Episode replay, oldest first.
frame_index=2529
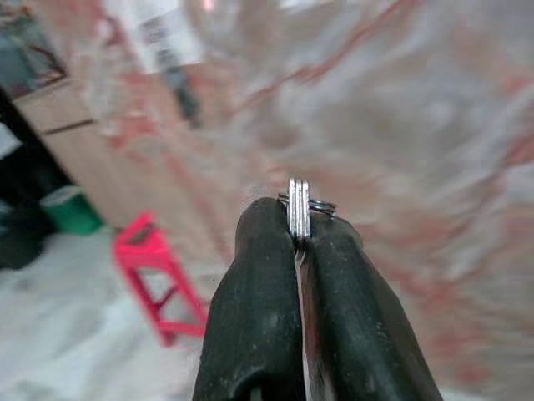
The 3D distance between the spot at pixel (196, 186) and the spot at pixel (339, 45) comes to 29.6 cm.
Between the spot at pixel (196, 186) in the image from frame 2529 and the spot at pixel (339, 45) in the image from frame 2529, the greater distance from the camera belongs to the spot at pixel (196, 186) in the image from frame 2529.
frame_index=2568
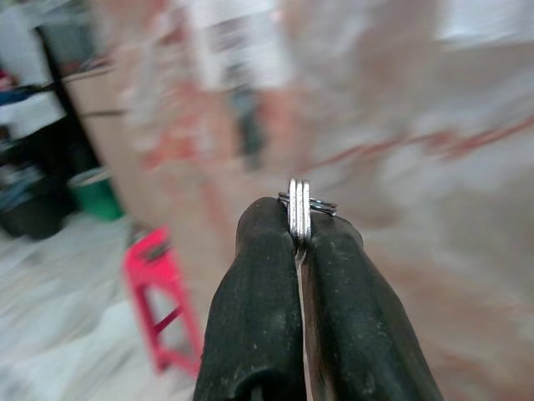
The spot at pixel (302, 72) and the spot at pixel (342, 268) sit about 28.6 cm from each other.
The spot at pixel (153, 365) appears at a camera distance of 99.4 cm.
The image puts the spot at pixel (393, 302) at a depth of 6.2 cm.
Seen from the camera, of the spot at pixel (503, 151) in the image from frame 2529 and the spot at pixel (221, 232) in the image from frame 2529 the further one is the spot at pixel (221, 232) in the image from frame 2529.
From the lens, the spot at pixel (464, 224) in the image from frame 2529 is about 38.0 cm away.
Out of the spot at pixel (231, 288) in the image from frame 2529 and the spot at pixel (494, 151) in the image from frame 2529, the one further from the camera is the spot at pixel (494, 151) in the image from frame 2529.
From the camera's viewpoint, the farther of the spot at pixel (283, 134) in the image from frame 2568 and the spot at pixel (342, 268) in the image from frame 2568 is the spot at pixel (283, 134) in the image from frame 2568.
